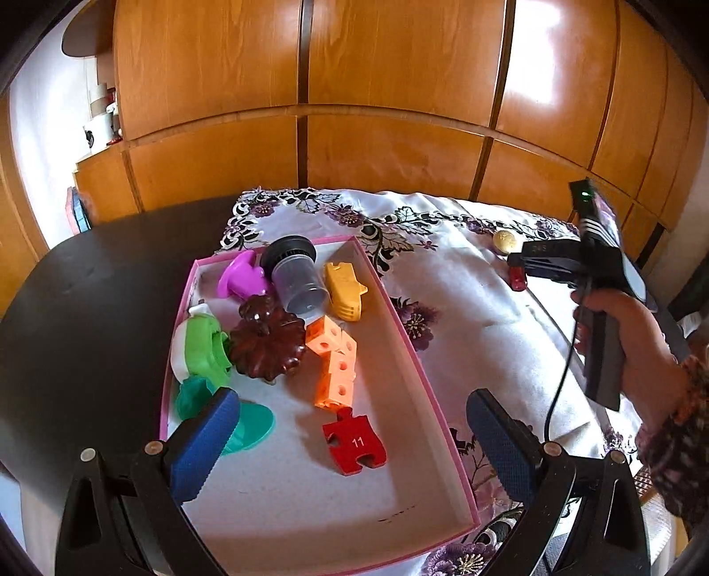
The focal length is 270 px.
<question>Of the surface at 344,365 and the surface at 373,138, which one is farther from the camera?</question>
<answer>surface at 373,138</answer>
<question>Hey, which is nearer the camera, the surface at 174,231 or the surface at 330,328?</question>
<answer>surface at 330,328</answer>
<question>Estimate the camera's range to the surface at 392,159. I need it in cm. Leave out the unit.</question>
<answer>47.7</answer>
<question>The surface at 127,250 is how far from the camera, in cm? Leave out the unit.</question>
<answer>34.3</answer>
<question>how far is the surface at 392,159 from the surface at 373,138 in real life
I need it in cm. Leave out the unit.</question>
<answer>5.8</answer>
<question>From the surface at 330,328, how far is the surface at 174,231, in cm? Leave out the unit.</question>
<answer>35.8</answer>
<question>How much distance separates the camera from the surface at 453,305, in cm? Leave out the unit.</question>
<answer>28.1</answer>
